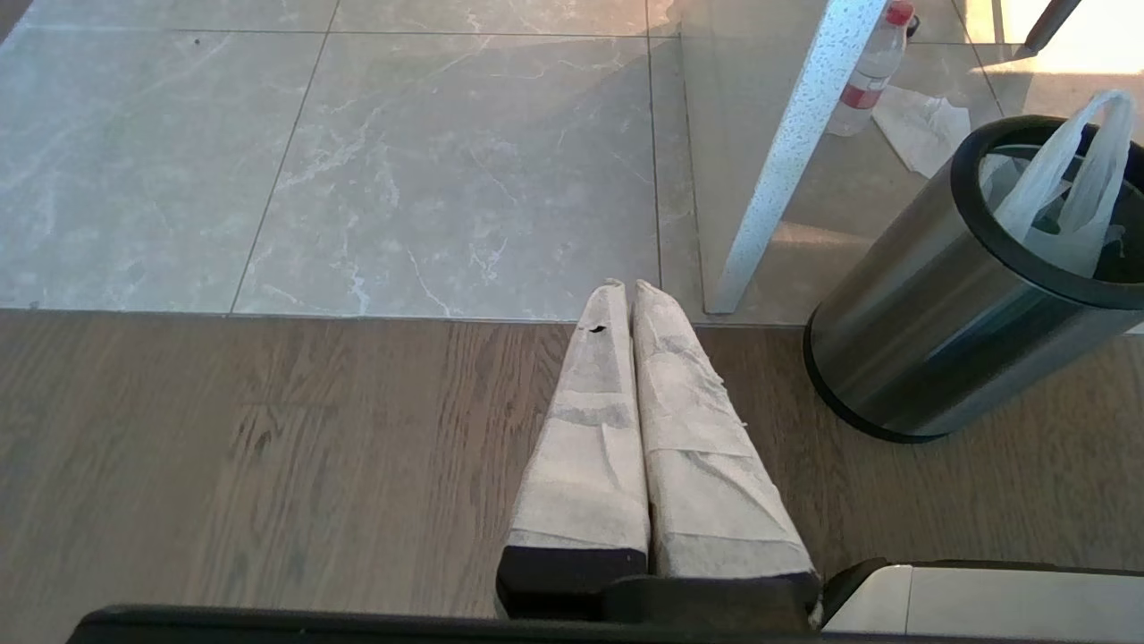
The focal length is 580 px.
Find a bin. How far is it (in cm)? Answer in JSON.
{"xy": [954, 318], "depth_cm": 54.3}
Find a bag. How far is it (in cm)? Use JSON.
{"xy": [1078, 216], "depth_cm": 51.3}
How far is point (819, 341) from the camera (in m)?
0.76
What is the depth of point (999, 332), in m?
0.52
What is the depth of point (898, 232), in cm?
59.8
